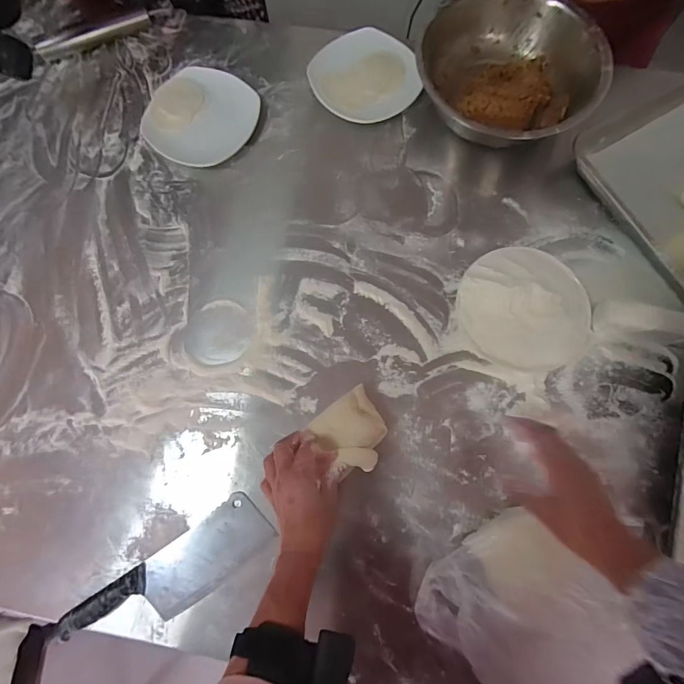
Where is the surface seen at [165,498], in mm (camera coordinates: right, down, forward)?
(-239, 211, 519)

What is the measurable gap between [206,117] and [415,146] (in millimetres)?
358

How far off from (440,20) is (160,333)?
2.173 feet

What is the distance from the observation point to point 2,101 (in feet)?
2.30

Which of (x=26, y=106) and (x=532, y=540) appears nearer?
(x=532, y=540)

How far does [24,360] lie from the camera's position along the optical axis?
0.58 meters

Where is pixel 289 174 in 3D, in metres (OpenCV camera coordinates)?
(-0.086, -0.277, 0.633)

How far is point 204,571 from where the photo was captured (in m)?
0.51

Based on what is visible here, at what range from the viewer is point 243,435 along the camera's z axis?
1.776 ft

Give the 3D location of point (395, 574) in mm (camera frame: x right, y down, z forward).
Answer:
(69, 302, 499)

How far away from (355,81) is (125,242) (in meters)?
0.48

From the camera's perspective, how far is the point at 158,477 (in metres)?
0.53

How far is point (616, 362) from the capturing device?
558 millimetres

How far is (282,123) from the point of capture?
0.66 meters

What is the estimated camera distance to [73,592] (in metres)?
0.50

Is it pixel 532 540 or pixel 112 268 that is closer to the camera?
pixel 532 540

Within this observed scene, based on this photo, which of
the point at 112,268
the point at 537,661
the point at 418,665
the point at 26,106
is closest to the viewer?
the point at 537,661

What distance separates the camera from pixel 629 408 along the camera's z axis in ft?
1.79

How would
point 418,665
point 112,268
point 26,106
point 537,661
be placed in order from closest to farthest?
point 537,661 < point 418,665 < point 112,268 < point 26,106

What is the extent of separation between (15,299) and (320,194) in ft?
1.66

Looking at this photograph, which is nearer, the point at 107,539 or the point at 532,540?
the point at 532,540

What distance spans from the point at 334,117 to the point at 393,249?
26.4 centimetres

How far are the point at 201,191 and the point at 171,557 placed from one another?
0.55 meters
